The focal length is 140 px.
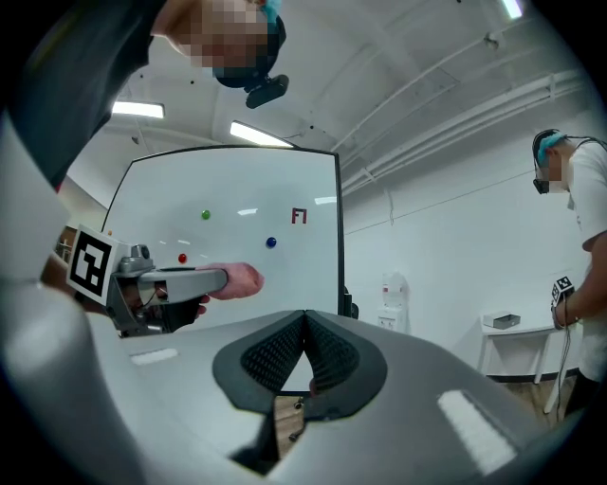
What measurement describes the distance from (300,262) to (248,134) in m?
1.891

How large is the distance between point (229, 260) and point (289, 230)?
0.688 ft

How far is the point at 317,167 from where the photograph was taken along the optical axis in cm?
53.7

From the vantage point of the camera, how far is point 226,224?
1.420 feet

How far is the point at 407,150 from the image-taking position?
1421 millimetres

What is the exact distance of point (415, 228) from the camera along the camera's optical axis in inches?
69.44

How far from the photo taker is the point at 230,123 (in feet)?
6.878

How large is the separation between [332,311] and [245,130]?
2.048m

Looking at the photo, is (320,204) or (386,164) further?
(386,164)

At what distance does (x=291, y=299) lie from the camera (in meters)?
0.393

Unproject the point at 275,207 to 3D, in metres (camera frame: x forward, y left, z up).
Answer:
(0.467, 0.099, 0.097)

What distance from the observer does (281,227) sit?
45.0 cm

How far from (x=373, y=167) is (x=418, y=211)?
3.081 feet

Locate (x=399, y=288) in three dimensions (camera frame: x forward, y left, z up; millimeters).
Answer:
(1577, -1212, -663)

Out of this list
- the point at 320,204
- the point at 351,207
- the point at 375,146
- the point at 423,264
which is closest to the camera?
the point at 320,204

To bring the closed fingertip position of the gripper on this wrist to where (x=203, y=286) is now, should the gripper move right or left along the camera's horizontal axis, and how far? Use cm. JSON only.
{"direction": "left", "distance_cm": 11.6}

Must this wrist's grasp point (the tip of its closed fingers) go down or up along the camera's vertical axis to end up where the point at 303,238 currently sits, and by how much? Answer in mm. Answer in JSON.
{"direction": "up", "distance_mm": 49}

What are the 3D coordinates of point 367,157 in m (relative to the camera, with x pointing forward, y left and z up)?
(2.530, -1.255, 1.600)

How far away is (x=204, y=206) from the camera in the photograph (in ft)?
1.450

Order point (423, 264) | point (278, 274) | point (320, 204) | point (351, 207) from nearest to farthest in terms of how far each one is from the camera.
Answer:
1. point (278, 274)
2. point (320, 204)
3. point (423, 264)
4. point (351, 207)

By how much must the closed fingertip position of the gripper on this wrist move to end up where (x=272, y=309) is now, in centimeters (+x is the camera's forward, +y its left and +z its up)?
(27.3, 8.7, -15.6)

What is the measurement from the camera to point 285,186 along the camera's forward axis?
19.53 inches

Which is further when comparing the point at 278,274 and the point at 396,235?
the point at 396,235

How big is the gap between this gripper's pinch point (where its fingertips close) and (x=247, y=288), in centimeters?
10.8

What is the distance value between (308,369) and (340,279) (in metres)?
0.335

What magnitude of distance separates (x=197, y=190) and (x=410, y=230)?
2.412m

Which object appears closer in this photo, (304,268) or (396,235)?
(304,268)
